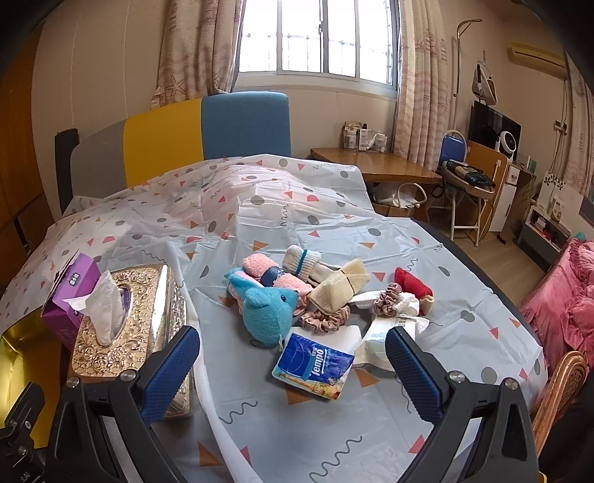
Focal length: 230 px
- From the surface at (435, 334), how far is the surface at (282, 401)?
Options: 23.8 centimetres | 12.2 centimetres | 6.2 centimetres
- 23.8 centimetres
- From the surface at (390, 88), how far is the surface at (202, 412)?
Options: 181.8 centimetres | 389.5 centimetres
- 181.8 centimetres
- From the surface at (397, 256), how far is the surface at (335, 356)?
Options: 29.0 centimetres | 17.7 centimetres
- 29.0 centimetres
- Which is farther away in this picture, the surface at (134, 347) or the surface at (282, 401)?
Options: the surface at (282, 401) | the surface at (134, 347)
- the surface at (282, 401)
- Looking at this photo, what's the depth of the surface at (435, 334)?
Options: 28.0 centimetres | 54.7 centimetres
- 28.0 centimetres
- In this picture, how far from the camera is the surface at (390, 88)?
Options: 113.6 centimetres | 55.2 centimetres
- 113.6 centimetres
